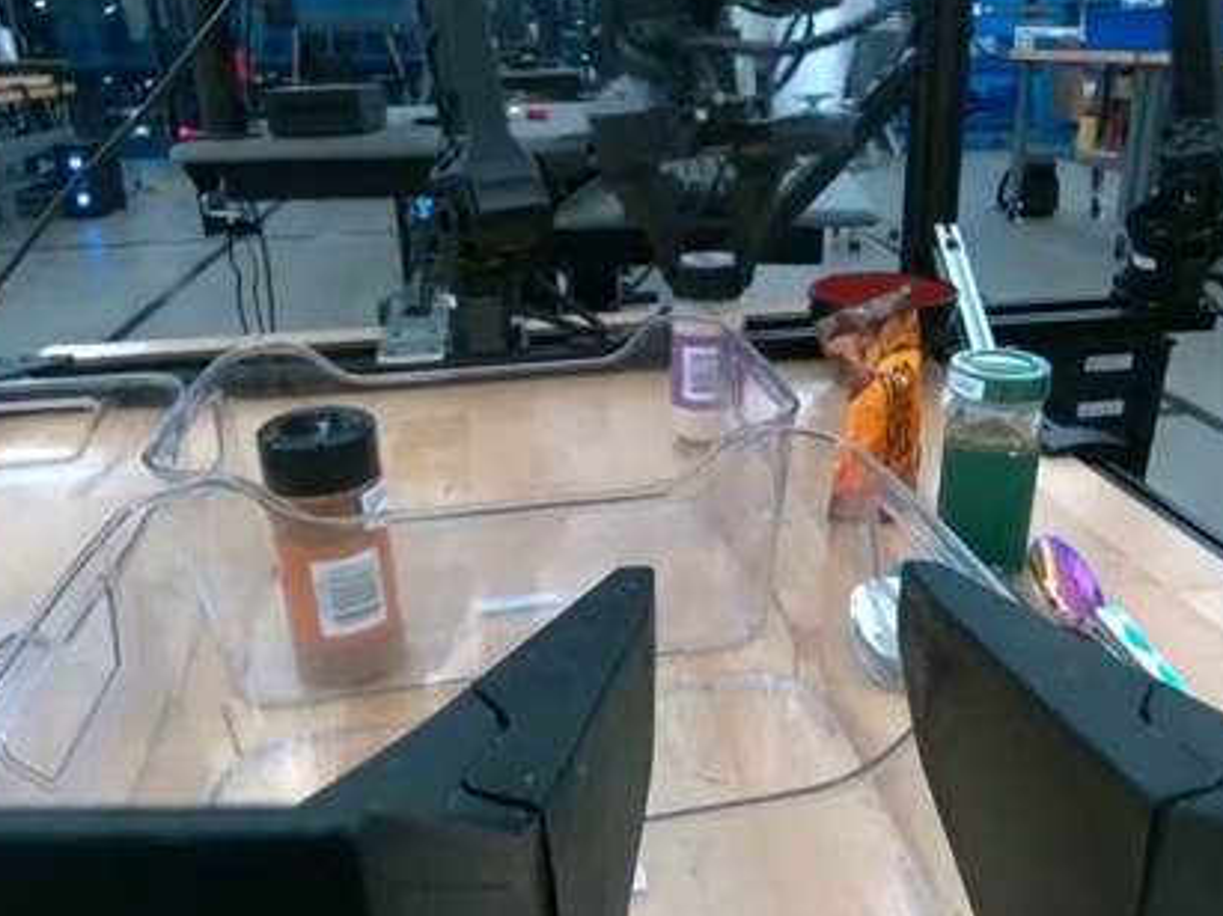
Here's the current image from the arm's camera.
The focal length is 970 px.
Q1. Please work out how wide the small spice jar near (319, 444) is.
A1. 4 cm.

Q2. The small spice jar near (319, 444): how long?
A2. 11 cm.

